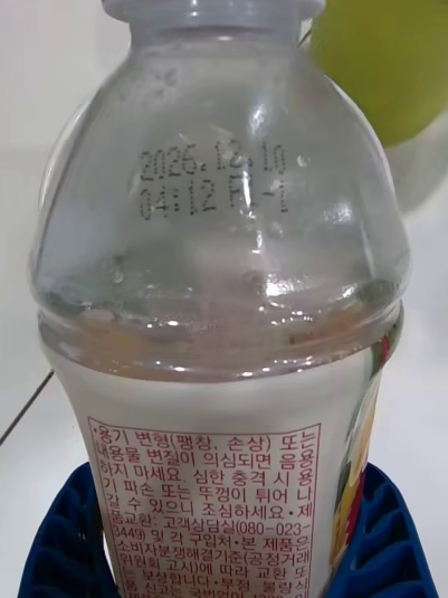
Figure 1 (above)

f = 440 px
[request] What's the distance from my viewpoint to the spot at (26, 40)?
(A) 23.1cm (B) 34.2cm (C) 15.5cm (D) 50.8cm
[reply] (D) 50.8cm
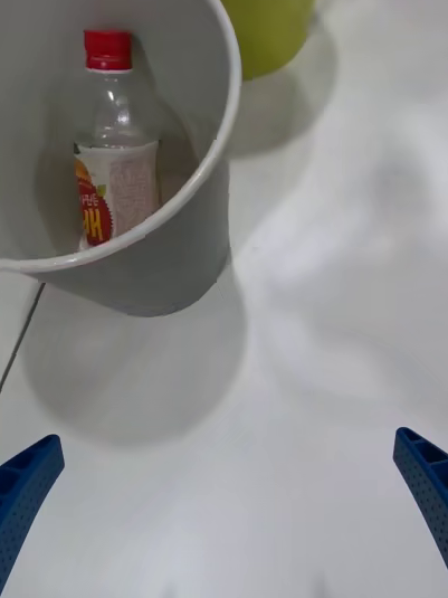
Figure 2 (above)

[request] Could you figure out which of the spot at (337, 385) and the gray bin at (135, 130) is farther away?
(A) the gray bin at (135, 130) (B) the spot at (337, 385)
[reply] (B) the spot at (337, 385)
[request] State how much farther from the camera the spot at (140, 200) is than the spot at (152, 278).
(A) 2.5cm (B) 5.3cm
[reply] (B) 5.3cm
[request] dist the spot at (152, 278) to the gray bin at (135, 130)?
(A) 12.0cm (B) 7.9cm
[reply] (A) 12.0cm
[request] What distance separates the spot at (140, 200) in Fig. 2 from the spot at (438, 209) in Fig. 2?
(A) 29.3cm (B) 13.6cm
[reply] (A) 29.3cm
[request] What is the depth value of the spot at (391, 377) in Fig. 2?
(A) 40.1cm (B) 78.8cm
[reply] (A) 40.1cm
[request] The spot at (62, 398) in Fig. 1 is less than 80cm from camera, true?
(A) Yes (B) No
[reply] (A) Yes
